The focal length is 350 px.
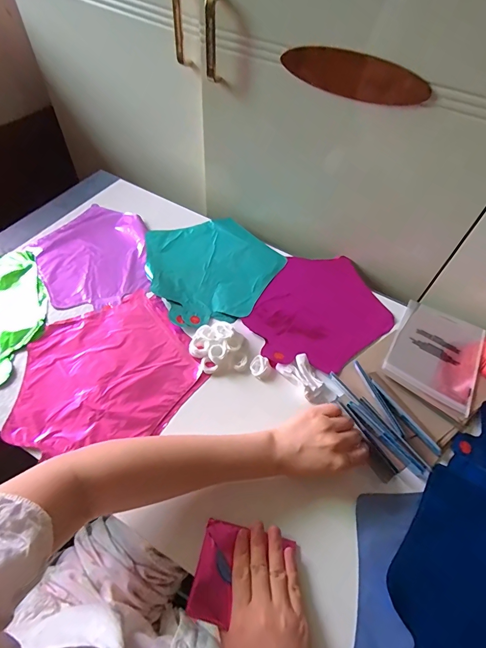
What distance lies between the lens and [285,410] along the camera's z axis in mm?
481

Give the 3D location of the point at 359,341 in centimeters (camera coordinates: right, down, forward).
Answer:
(18.2, 2.7, 54.9)

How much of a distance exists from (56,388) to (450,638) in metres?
0.52

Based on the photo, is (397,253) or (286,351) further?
(397,253)

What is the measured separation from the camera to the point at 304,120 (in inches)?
28.88

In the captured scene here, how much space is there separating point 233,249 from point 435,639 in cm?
58.4

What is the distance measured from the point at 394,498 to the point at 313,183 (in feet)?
2.19

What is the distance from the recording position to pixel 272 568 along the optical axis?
36.1 centimetres

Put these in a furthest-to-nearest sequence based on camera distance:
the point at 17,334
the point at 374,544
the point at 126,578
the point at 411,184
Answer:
the point at 411,184
the point at 17,334
the point at 126,578
the point at 374,544

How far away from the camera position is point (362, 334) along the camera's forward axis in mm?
558

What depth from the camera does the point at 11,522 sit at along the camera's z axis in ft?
0.83

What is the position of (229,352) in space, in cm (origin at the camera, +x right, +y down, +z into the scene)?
(-1.9, 4.0, 50.7)

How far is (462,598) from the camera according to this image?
366 mm

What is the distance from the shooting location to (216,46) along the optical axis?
507mm

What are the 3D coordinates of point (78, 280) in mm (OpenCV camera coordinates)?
(-274, -73, 593)

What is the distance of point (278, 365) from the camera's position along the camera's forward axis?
50.5cm

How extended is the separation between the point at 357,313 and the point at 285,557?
1.204 ft

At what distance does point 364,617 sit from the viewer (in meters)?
0.36

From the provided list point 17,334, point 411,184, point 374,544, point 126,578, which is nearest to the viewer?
point 374,544

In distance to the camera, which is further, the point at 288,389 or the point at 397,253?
the point at 397,253

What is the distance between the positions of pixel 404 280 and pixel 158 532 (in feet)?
1.94

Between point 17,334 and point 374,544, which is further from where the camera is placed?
point 17,334

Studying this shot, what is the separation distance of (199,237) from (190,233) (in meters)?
0.02
